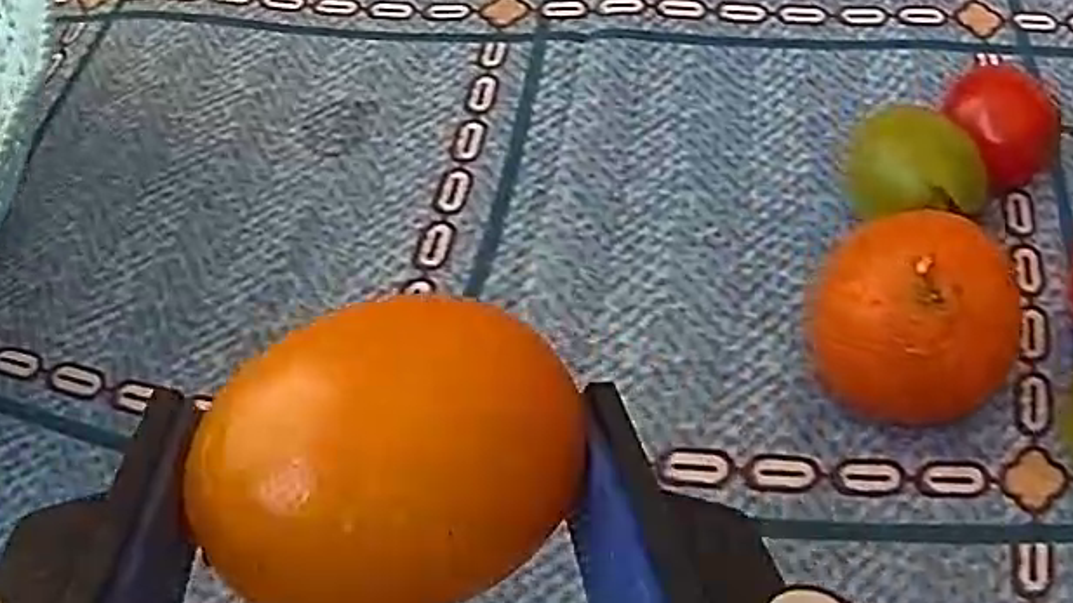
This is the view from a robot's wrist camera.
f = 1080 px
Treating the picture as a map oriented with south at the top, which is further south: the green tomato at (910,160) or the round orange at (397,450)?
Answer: the green tomato
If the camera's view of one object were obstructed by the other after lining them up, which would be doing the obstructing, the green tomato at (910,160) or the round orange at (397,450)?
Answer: the round orange
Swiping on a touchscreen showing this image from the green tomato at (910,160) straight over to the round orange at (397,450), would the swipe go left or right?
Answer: left
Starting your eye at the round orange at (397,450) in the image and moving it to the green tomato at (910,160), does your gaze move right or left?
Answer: right
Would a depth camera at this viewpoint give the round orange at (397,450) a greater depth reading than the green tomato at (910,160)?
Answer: no
